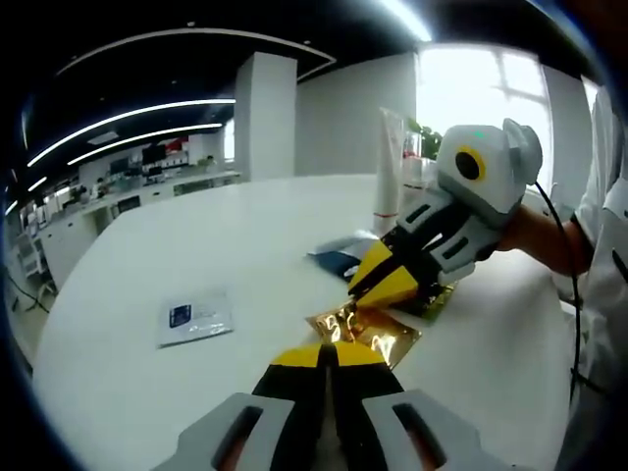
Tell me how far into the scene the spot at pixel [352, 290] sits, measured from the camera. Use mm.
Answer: It's roughly 160 mm from the lens.
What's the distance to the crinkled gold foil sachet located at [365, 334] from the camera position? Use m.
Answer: Close to 0.131 m.
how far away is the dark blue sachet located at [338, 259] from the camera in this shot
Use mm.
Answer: That's 221 mm.
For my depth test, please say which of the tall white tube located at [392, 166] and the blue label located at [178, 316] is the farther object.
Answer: The tall white tube is more distant.
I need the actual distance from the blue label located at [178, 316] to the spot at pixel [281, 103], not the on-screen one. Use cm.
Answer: Around 301.8 cm.
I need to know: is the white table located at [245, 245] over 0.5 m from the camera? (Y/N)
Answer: N
